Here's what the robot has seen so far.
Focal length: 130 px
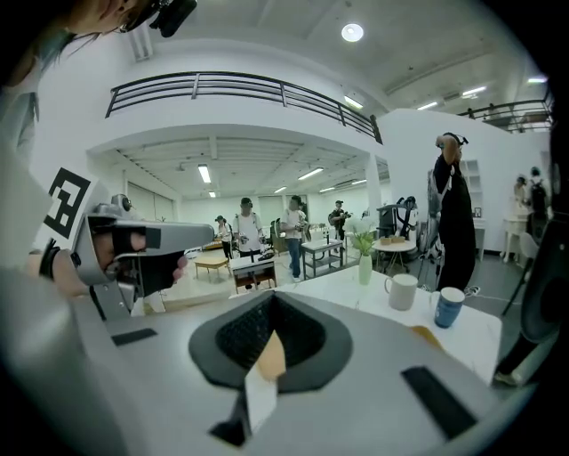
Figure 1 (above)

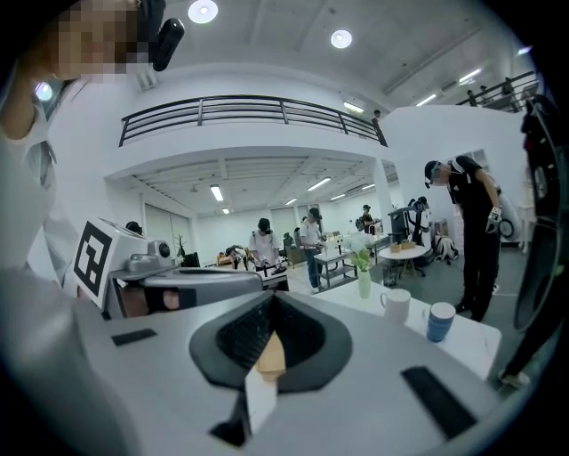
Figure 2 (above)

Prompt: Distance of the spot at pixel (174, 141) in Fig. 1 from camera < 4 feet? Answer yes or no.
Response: no

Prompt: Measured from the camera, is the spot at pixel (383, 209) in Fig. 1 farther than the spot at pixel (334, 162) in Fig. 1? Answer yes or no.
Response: no

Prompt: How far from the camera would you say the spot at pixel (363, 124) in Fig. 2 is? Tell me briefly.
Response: 10 feet.

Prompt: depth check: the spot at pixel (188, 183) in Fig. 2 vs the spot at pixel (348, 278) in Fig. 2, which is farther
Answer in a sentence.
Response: The spot at pixel (188, 183) in Fig. 2 is the more distant one.

